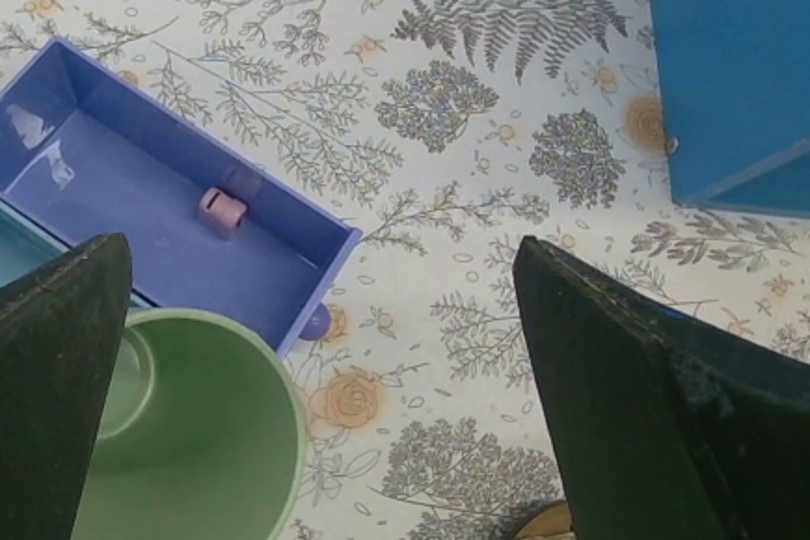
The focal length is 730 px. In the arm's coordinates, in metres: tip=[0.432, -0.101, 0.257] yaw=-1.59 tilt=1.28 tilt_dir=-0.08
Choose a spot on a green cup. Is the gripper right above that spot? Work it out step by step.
Green cup: pixel (198, 457)
Spot straight below the gripper: (243, 381)
Error right in the image ≈ -0.021 m
Error up in the image ≈ -0.036 m
Image right, in the arm's axes = (cos(yaw), sin(yaw)) = (cos(-1.59), sin(-1.59)) = (-0.019, -1.000)
Image up, in the arm's axes = (-sin(yaw), cos(yaw)) = (1.000, -0.019)
Move = error right · image right + error up · image up = -0.021 · (-0.019, -1.000) + (-0.036) · (1.000, -0.019) = (-0.036, 0.022) m
Target = tip + move = (0.432, -0.101) + (-0.036, 0.022) = (0.396, -0.079) m
Length of the move = √((-0.036)² + 0.022²) = 0.042 m
Lined up (within 0.02 m)? 0.042 ≥ 0.02, so no
